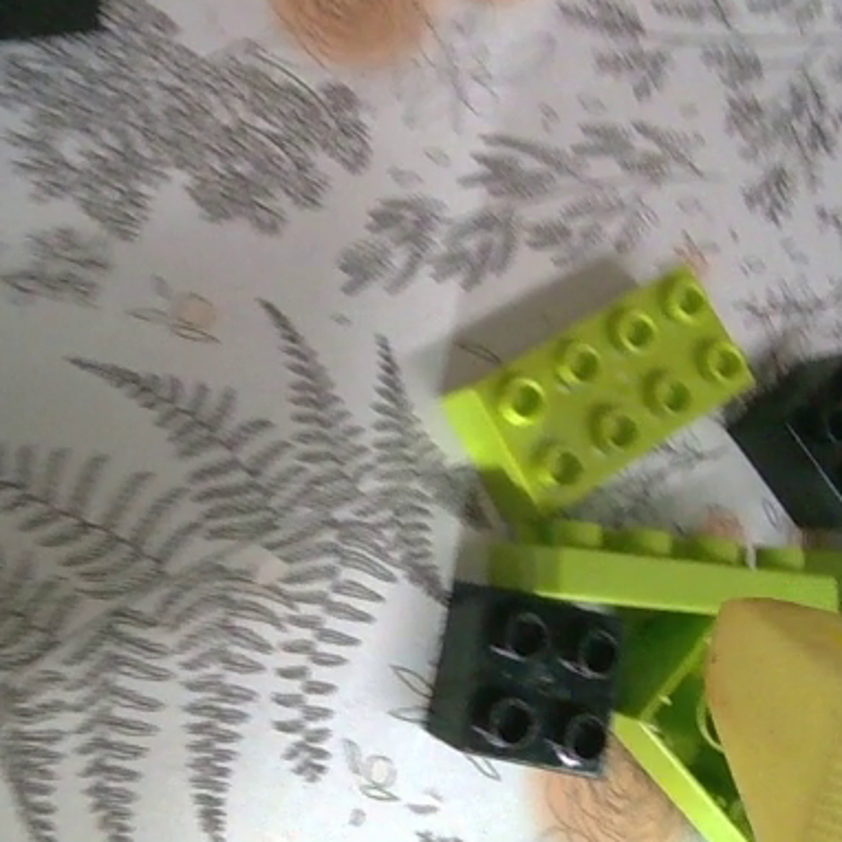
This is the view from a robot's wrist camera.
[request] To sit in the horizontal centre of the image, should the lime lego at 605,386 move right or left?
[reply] left
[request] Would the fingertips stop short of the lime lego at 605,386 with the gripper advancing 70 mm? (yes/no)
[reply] Yes
